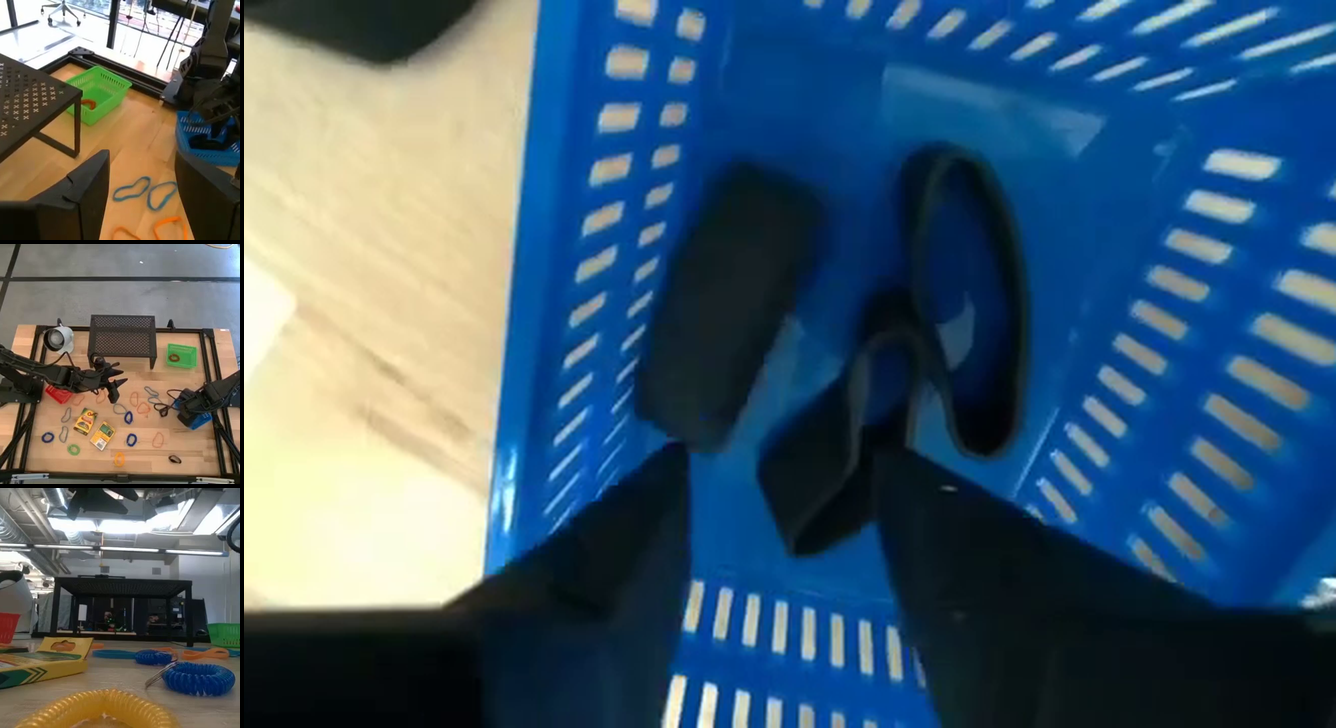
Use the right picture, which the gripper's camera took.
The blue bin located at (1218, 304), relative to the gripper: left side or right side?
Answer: Right.
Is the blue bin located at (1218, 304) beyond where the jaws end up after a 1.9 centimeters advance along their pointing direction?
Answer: Nope.
